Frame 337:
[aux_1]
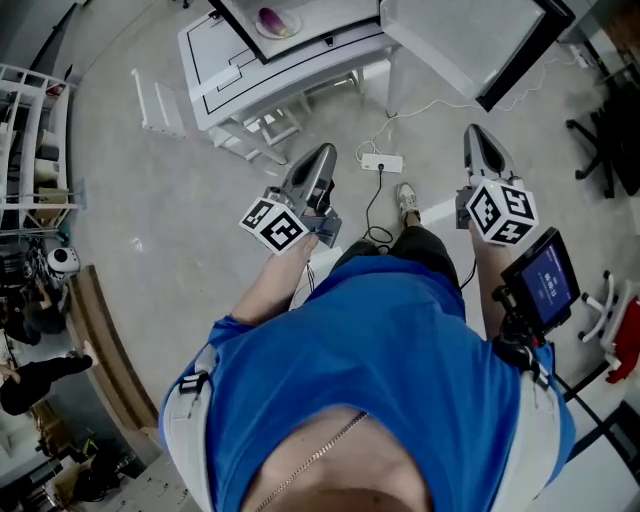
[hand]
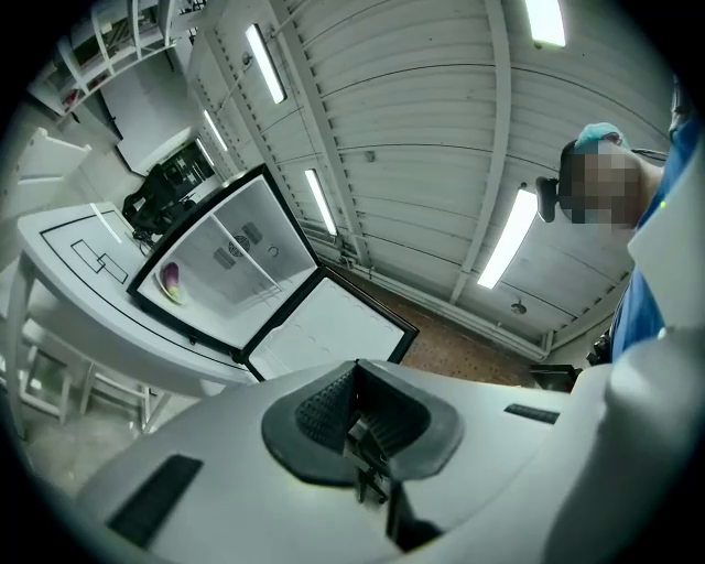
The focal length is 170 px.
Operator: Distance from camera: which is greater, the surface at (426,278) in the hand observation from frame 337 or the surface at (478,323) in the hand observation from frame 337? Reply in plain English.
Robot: The surface at (426,278) in the hand observation from frame 337.
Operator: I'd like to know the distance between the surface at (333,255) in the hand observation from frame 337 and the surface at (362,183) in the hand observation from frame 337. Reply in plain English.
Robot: Just about 200 cm.
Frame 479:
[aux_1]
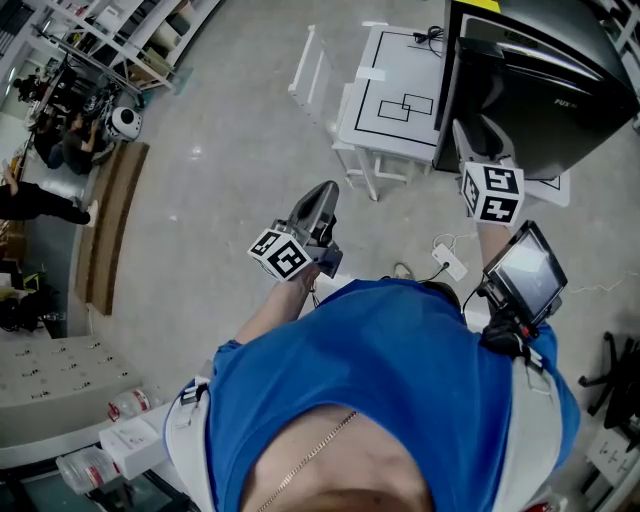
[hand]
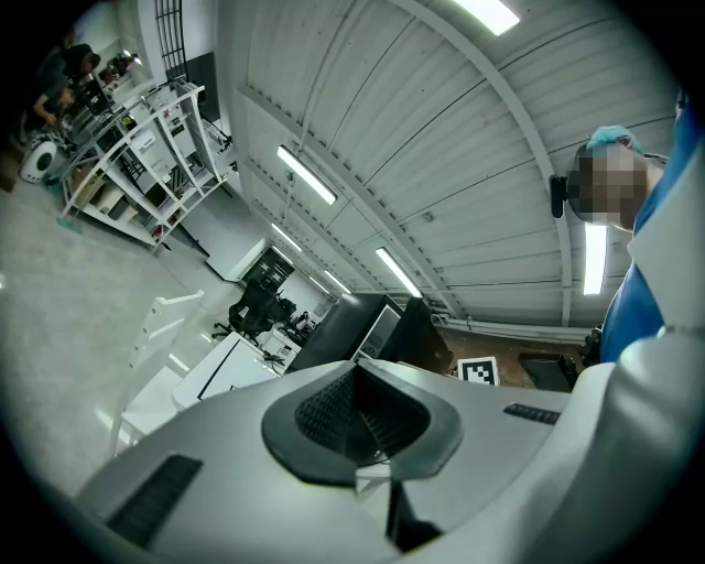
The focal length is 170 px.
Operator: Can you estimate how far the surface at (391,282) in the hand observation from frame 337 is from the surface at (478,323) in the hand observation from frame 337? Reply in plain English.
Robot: I'd say 163 cm.
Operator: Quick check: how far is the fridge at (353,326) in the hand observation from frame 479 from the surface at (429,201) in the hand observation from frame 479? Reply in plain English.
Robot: I get 191 cm.
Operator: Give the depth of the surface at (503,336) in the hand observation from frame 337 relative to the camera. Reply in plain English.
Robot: The depth is 202 cm.
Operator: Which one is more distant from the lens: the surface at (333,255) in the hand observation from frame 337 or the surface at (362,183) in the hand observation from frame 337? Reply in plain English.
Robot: That's the surface at (333,255) in the hand observation from frame 337.
